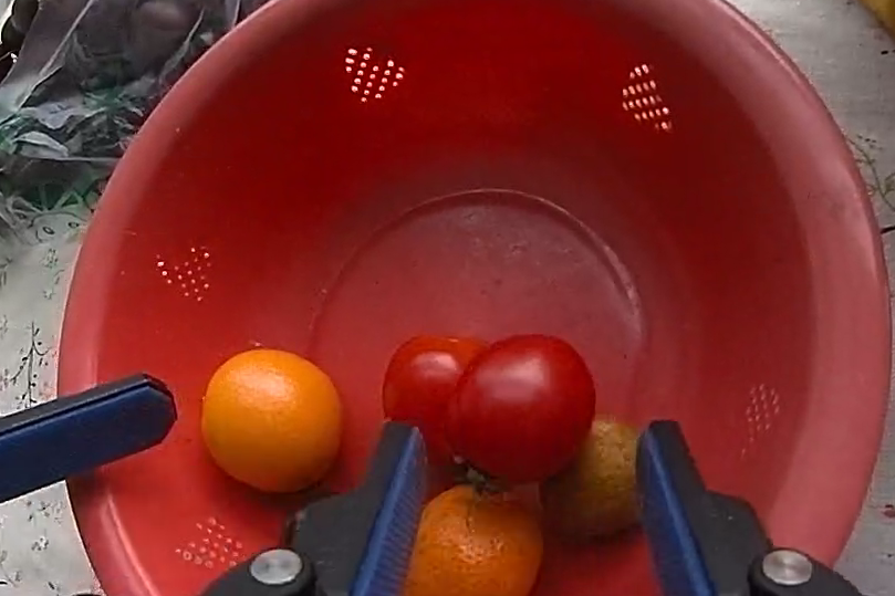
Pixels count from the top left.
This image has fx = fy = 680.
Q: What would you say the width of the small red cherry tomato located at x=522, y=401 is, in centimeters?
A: 2.7 centimeters
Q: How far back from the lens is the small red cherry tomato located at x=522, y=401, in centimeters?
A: 12.8 centimeters
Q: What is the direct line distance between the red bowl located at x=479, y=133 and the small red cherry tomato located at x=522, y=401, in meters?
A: 0.091 meters
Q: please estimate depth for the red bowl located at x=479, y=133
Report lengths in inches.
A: 7.5 inches
